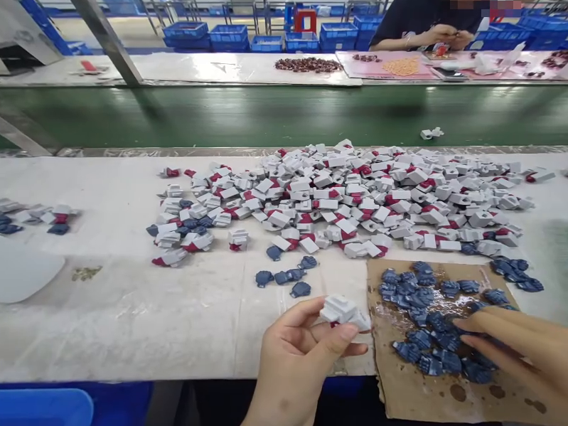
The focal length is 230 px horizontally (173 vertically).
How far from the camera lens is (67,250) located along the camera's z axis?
0.995ft

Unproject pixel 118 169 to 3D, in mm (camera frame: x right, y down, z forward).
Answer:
(-288, -101, 399)

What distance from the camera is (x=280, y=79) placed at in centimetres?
68.6

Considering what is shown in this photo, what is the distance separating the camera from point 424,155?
36.5cm

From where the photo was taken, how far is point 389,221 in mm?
287

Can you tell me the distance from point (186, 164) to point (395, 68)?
84.8 centimetres

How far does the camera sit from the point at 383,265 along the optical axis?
27.7cm

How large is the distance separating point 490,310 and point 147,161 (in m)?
0.54

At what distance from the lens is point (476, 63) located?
2.288 ft

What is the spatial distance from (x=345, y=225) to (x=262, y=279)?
0.430 ft

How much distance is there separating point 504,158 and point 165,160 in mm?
627

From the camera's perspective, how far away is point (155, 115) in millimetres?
780

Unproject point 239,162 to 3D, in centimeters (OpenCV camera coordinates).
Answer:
(-8.1, -12.3, 41.2)

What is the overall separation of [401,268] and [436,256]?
0.184 feet

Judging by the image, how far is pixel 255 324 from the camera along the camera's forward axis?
238 mm

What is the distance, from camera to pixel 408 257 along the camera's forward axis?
28.3 cm

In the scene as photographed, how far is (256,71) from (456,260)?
2.956ft

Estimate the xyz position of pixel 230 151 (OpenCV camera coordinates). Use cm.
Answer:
(-10.2, -15.8, 43.7)
